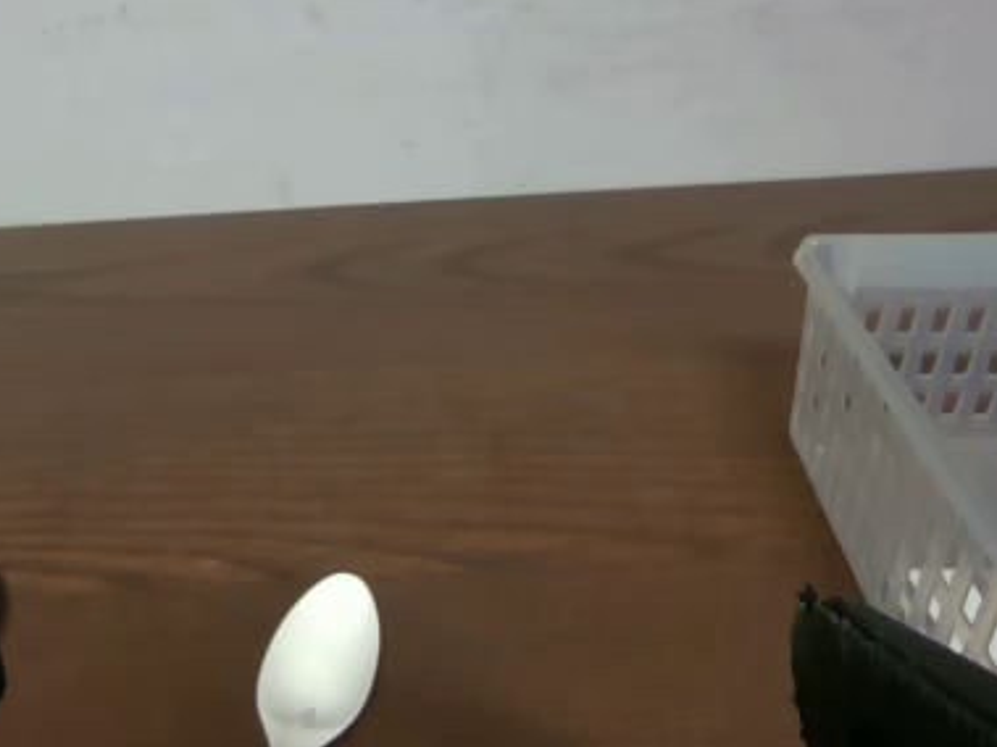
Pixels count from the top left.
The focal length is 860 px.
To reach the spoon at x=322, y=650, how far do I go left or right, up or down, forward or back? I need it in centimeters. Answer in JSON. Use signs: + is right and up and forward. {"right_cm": -2.1, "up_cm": -14.8, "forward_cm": 14.1}
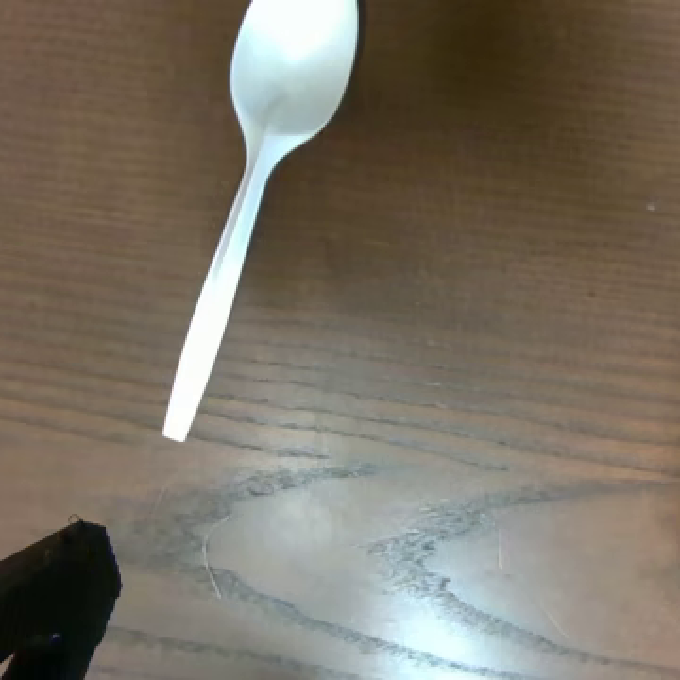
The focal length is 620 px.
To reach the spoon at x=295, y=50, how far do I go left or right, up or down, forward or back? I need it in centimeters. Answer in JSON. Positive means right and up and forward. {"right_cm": -3.1, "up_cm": 7.0, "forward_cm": 14.9}
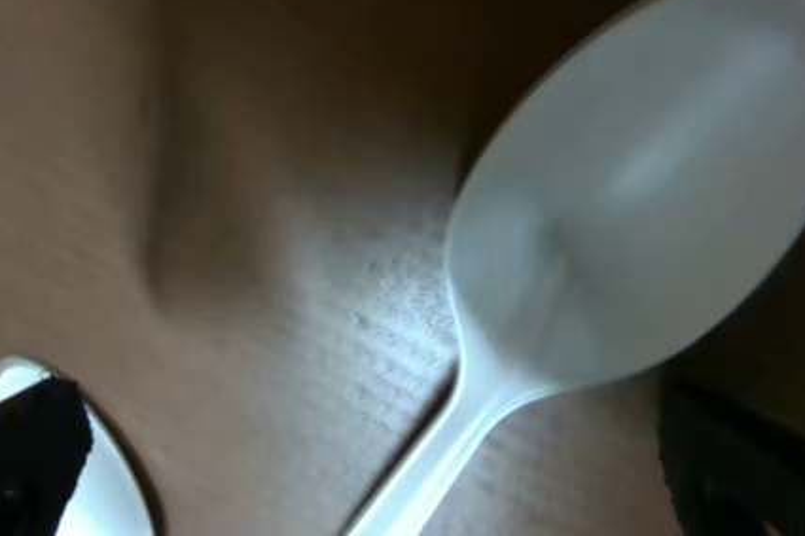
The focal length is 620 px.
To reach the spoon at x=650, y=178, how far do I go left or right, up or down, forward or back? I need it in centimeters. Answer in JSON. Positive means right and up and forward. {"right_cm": 4.0, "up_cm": 3.7, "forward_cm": 0.7}
